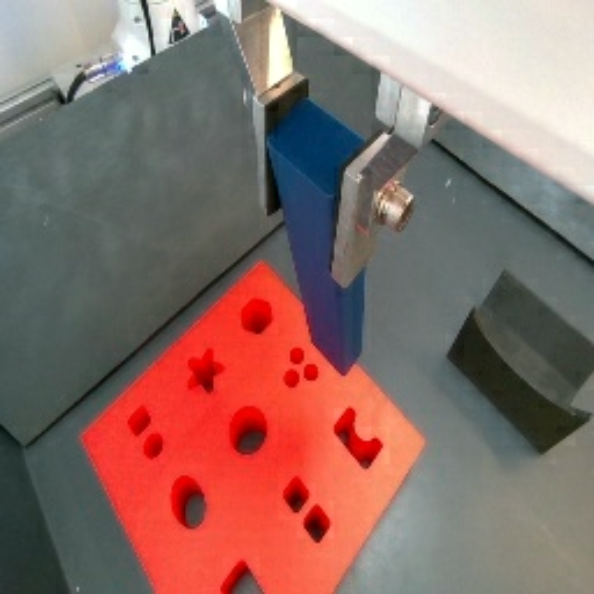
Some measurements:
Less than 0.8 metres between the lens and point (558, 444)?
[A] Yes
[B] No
[A] Yes
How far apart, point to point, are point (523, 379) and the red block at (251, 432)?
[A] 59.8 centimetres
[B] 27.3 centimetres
[B] 27.3 centimetres
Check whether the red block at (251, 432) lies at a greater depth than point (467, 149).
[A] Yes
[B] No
[B] No
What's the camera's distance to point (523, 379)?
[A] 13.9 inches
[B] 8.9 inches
[A] 13.9 inches
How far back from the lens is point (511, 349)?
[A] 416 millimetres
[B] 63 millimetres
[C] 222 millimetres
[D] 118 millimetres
[A] 416 millimetres
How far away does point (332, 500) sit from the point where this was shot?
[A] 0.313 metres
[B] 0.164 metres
[A] 0.313 metres
